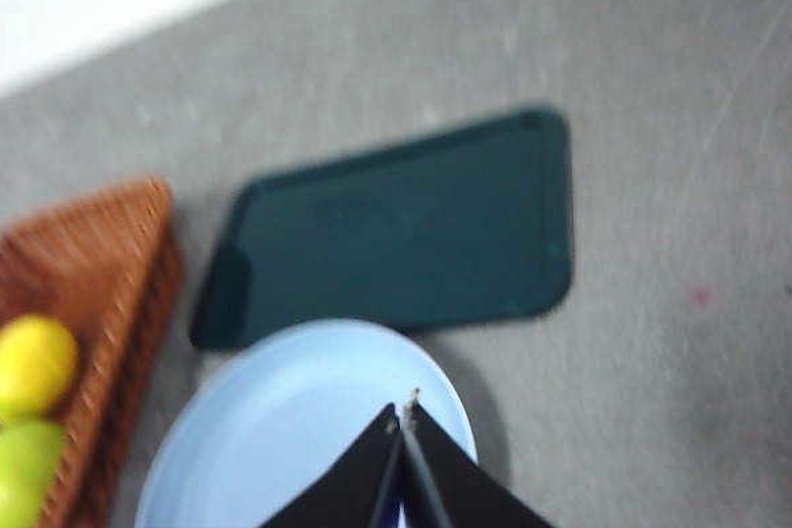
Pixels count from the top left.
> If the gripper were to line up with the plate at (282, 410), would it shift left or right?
Left
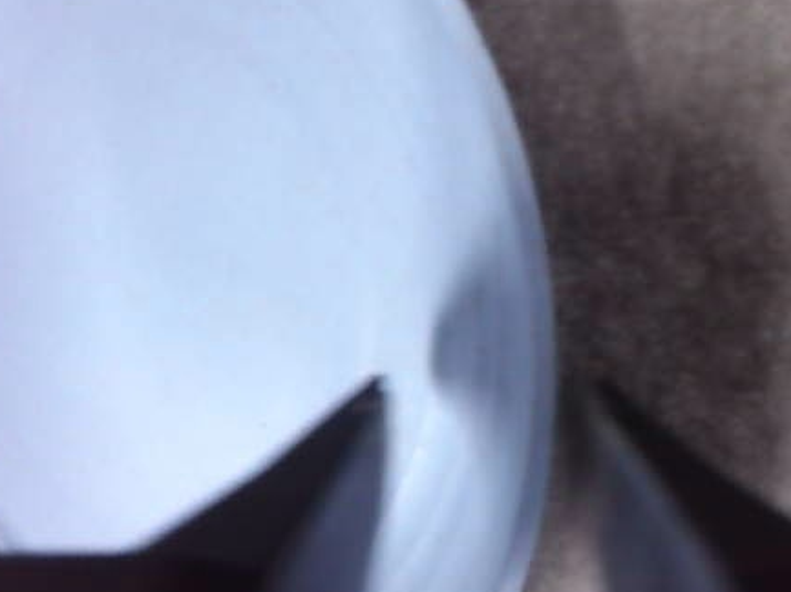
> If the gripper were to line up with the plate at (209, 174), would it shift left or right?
Left
